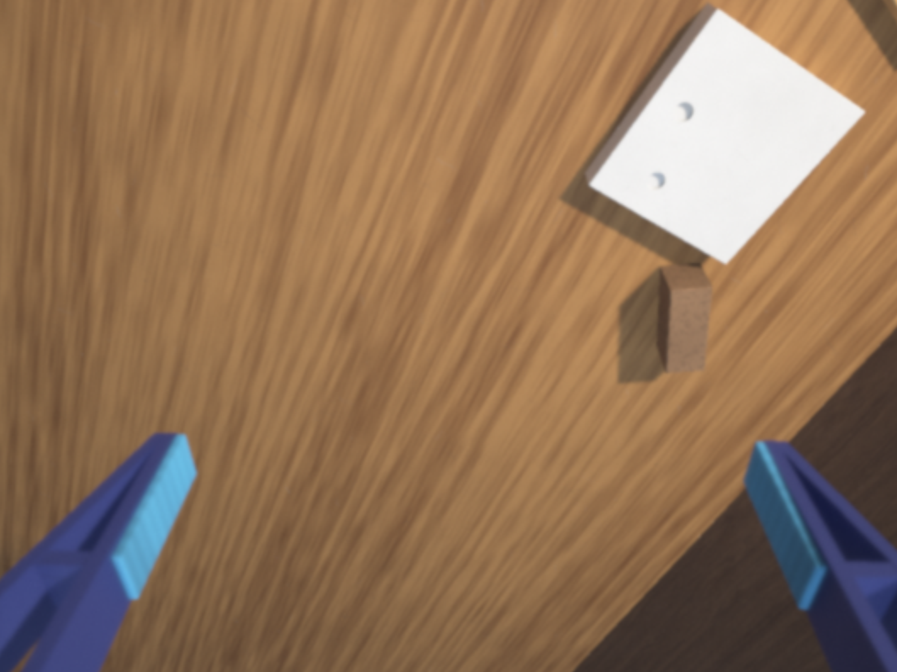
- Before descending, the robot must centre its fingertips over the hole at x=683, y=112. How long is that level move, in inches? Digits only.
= 4.8
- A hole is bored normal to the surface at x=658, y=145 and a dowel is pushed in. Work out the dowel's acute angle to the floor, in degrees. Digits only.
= 90
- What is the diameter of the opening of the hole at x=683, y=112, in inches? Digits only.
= 0.5
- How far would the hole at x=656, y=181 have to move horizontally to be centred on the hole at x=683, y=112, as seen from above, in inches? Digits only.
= 1.7
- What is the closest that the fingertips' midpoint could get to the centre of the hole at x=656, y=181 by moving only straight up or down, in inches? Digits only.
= 5.3
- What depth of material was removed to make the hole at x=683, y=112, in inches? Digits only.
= 0.2
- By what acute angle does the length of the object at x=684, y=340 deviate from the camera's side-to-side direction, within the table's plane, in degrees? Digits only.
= 83
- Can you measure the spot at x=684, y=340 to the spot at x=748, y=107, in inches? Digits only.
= 6.1
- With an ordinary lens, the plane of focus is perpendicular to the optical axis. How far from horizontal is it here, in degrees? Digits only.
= 36
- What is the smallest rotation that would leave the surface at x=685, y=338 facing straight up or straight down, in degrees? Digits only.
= 0
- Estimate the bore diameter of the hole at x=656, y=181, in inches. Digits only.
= 0.5
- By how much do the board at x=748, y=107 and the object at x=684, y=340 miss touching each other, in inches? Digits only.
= 0.5
